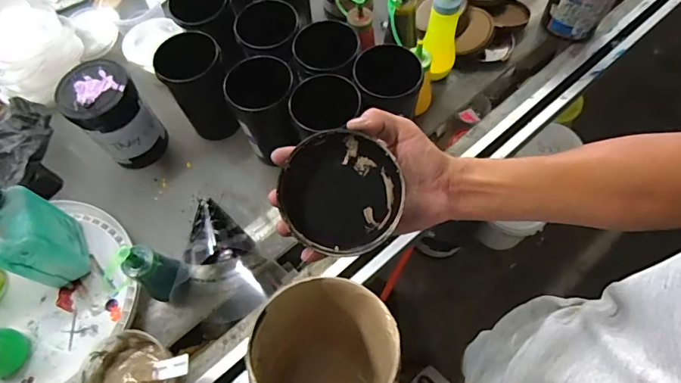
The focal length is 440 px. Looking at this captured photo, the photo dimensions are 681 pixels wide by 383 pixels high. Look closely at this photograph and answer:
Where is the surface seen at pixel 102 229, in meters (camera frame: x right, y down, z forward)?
(-0.380, 0.061, 0.698)

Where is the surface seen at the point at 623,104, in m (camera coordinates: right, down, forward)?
(1.057, -0.324, 1.633)

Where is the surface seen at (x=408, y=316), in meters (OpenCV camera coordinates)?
(0.221, 0.401, 1.408)

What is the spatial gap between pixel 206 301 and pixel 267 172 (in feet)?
0.758

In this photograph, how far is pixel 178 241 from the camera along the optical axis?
719 mm

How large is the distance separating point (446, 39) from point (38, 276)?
0.716m

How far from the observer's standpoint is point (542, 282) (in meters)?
1.396

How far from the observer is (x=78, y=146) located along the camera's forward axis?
0.774m

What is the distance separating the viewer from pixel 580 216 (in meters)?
0.403

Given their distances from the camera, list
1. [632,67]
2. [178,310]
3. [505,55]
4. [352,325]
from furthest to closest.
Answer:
[632,67], [505,55], [178,310], [352,325]

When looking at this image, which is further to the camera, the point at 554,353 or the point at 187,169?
the point at 187,169

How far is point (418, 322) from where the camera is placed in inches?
55.46

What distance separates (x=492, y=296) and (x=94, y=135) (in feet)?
4.022

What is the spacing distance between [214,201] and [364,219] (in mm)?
398

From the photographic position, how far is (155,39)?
0.805 metres

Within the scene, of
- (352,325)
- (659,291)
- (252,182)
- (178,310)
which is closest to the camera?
(659,291)

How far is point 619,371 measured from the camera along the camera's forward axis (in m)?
0.287

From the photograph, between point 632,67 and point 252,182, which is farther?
point 632,67

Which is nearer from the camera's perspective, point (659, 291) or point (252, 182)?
point (659, 291)

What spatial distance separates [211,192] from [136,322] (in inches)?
9.04

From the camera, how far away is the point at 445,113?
75.8 centimetres

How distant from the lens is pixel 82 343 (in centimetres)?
61.8

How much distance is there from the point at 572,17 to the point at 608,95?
3.434 feet
